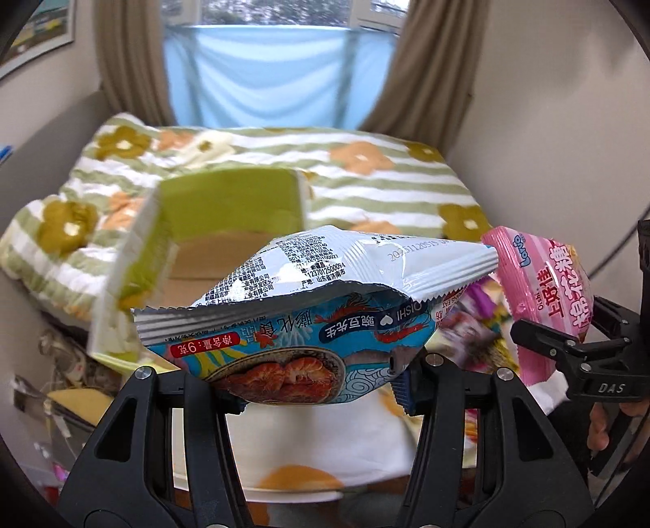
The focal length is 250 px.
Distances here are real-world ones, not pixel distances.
> So how far is the point at (158, 103) from the point at (390, 148)?
The distance is about 1.347m.
> What's the distance to the point at (469, 273) from the camera position?
0.068m from the camera.
> Let me check the distance from the point at (512, 148) to the point at (495, 306).
I get 0.958m.
> Now find how far the point at (417, 87) is from the point at (469, 273).
Best guess: 1.453m.
> Of the point at (495, 306) and the point at (515, 219), which is a longer way from the camera?
The point at (515, 219) is the more distant one.
> Which is the more distant of the point at (512, 148) and the point at (390, 148)?
The point at (390, 148) is the more distant one.
> How far away from the viewer does the point at (158, 103) sit?
Around 1.035m.
> What is the depth value of the point at (417, 87)?
Close to 1.107m.
